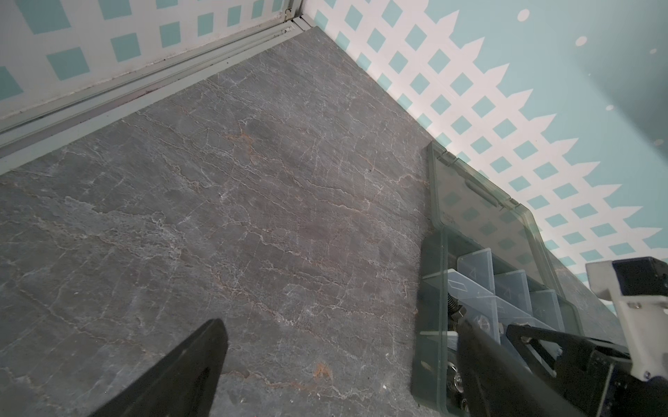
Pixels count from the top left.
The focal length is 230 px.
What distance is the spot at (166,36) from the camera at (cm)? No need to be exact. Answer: about 32 cm
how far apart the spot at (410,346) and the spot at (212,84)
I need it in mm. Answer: about 392 mm
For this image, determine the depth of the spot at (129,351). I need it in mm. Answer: about 173 mm
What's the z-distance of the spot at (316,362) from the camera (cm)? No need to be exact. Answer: about 23 cm
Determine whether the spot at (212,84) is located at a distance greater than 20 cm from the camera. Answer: yes
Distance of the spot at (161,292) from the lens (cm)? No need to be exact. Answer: about 19 cm
